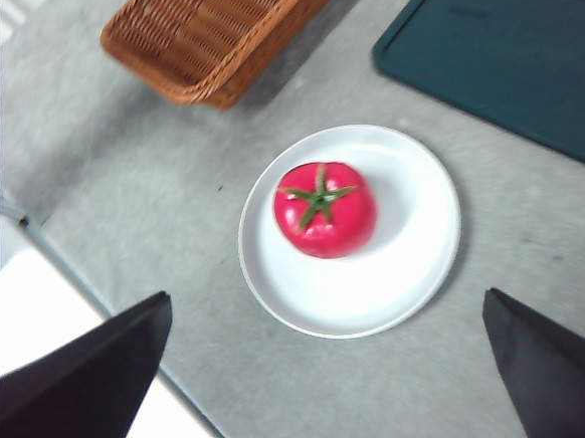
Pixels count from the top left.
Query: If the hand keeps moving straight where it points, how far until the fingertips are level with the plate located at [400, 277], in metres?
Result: 0.202 metres.
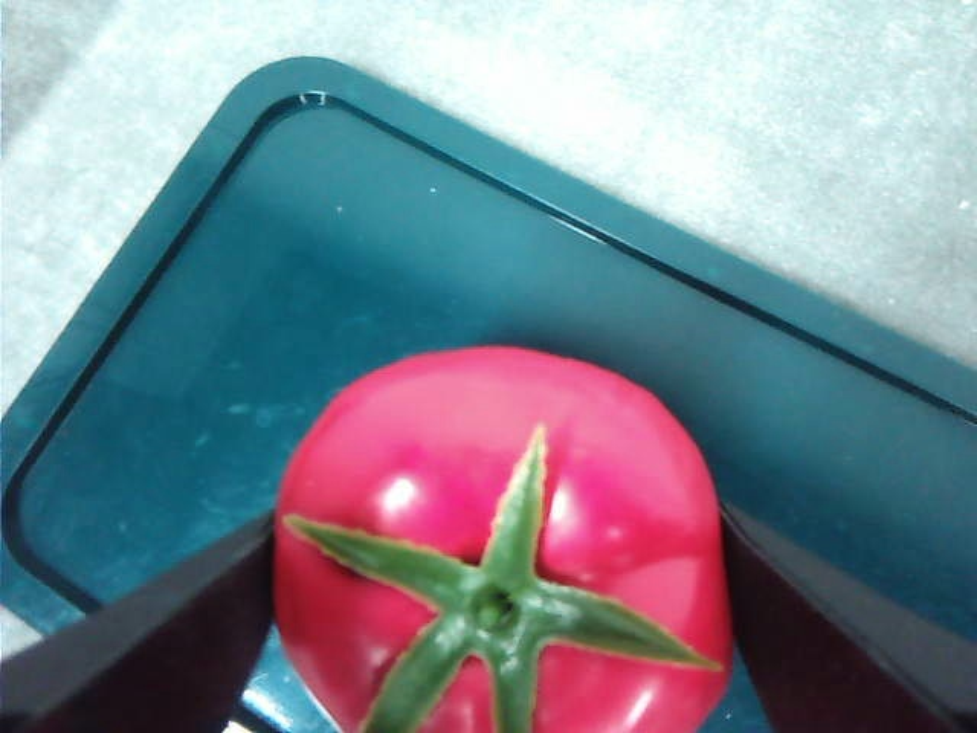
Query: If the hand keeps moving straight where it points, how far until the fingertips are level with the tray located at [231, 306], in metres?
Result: 0.068 metres.
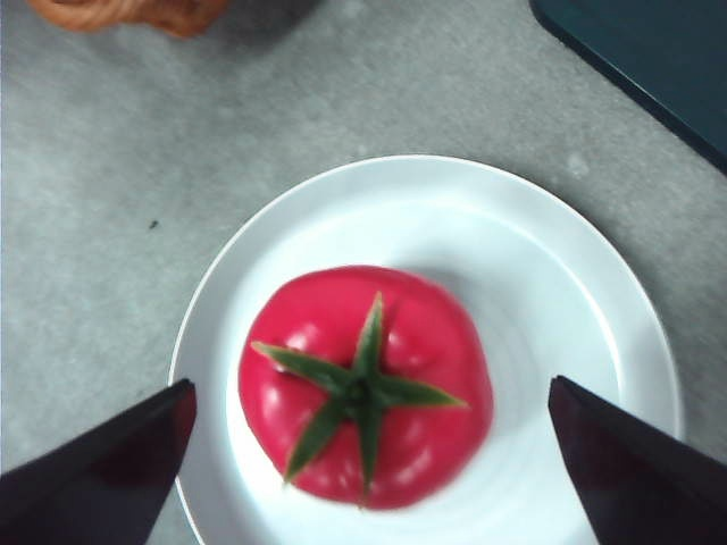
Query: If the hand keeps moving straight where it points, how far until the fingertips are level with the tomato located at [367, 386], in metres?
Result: 0.017 metres.
